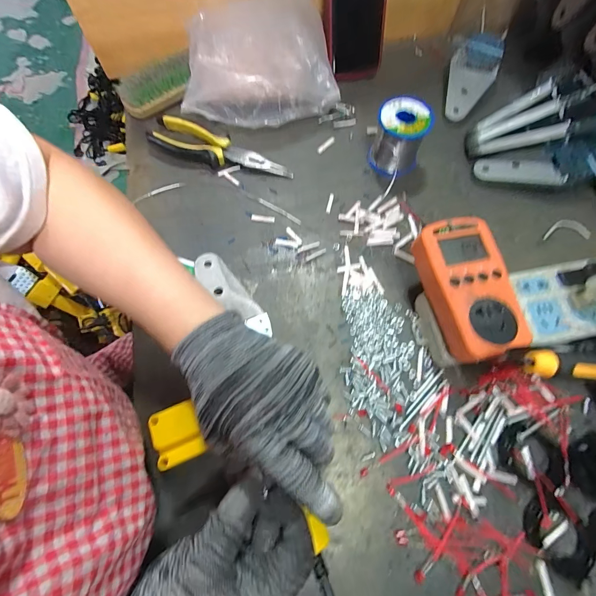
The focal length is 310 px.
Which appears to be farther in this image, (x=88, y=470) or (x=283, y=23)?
(x=283, y=23)

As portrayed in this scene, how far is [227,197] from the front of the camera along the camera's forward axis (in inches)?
15.90

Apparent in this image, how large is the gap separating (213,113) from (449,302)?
0.374 meters

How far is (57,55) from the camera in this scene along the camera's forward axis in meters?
1.756

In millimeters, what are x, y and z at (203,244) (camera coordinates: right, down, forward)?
(-113, -63, 375)

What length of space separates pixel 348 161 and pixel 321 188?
0.061 meters

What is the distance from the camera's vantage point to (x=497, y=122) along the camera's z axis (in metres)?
0.413

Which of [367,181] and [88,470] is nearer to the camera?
[88,470]

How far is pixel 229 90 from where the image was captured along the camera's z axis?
395mm

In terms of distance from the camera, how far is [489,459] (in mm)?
289

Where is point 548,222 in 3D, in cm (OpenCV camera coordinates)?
(31.2, -9.4, 39.2)

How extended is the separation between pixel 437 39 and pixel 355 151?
0.969 ft

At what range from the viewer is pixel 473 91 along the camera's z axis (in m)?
0.461

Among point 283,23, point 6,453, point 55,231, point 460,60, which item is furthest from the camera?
point 460,60

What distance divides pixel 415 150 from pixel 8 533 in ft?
1.615

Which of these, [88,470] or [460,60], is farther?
[460,60]

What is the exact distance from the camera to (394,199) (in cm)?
40.3

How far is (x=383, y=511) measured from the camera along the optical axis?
277 mm

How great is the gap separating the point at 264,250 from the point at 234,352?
0.566 ft

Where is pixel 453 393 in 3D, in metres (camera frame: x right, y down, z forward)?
(0.154, 0.095, 0.312)

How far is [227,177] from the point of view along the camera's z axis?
412mm

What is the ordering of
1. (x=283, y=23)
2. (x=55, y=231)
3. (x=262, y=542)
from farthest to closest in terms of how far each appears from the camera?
(x=283, y=23), (x=55, y=231), (x=262, y=542)

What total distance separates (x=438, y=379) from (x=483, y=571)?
6.12 inches
